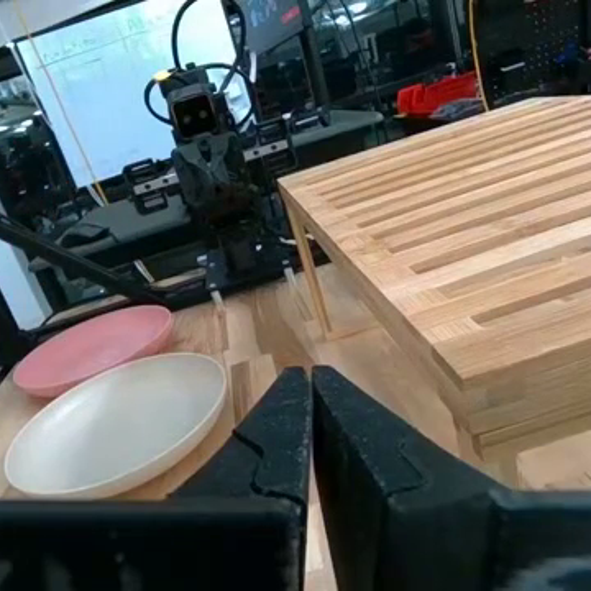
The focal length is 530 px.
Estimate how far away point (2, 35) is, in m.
3.310
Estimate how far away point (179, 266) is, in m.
1.005
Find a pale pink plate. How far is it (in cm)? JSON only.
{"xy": [123, 335], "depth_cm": 71.7}
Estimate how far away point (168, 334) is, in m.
0.646
